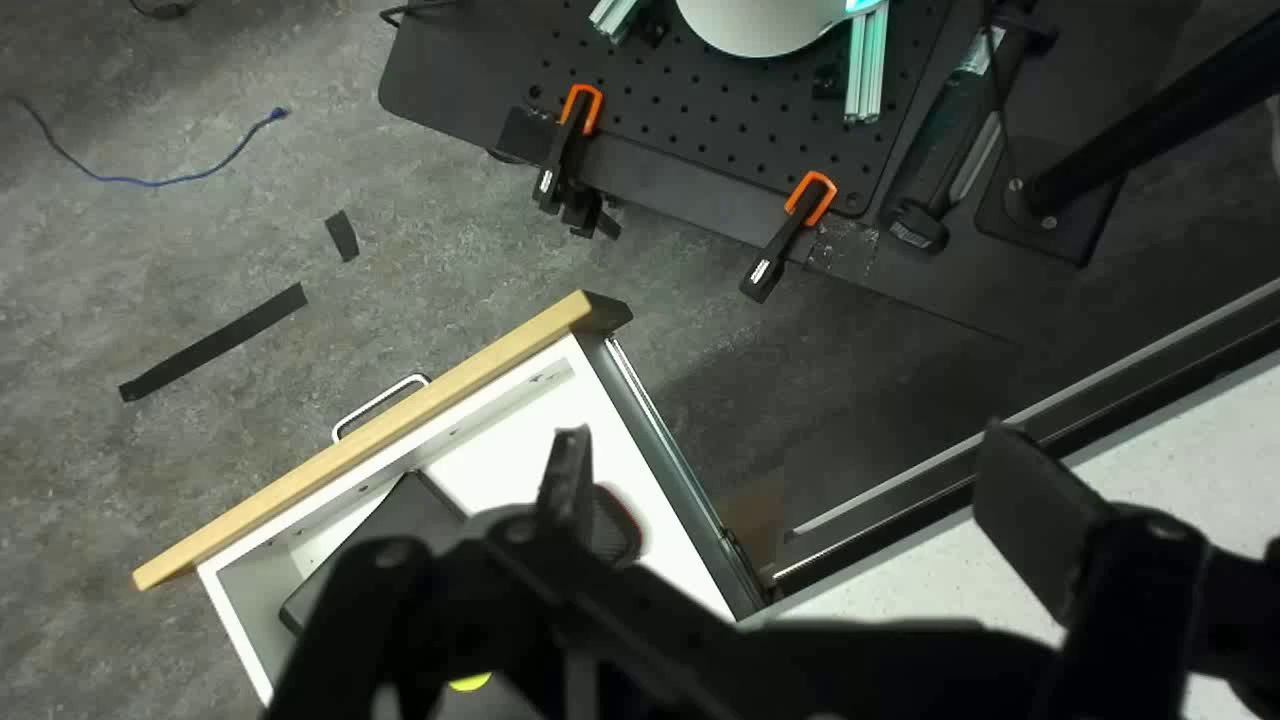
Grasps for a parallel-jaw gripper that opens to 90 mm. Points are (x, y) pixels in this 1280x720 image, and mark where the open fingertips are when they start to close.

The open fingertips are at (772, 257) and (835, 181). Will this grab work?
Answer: No

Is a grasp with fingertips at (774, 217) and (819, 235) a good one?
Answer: Yes

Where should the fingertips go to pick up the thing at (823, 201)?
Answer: [[769, 223], [805, 247]]

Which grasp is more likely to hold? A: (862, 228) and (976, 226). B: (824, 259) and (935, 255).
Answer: A

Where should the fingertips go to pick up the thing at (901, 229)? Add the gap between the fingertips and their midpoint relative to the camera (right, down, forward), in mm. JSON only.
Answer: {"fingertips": [[897, 254], [936, 195]], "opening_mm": 52, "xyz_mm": [209, -104, 560]}

